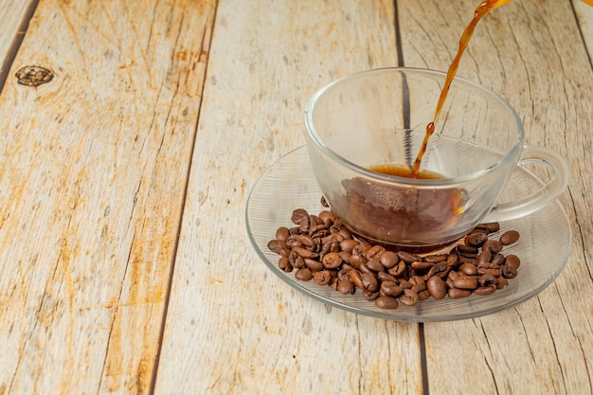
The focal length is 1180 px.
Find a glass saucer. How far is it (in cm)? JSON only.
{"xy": [305, 194], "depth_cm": 54.3}
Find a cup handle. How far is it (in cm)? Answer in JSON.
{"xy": [540, 194], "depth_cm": 49.6}
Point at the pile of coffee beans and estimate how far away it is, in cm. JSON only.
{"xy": [393, 267], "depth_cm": 48.8}
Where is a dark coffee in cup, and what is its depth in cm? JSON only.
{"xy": [399, 207], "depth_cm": 48.6}
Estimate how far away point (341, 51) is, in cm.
68.1
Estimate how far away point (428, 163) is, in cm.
55.9
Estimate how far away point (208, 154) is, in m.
0.590
